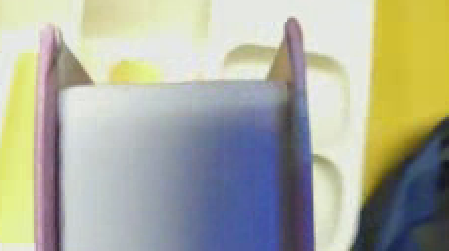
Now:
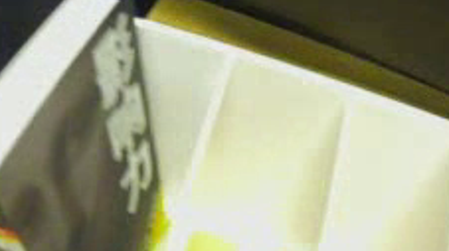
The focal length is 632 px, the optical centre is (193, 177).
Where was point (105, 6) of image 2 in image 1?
out of view
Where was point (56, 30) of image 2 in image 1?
out of view
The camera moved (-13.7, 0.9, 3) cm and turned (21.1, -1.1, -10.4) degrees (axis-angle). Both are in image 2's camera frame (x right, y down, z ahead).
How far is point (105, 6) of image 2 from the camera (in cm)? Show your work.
Match in image 1: out of view, so can't triangulate
Depth by eye ~ 31.6 cm
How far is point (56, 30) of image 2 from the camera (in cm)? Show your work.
Match in image 1: out of view, so can't triangulate
Depth by eye ~ 30.3 cm
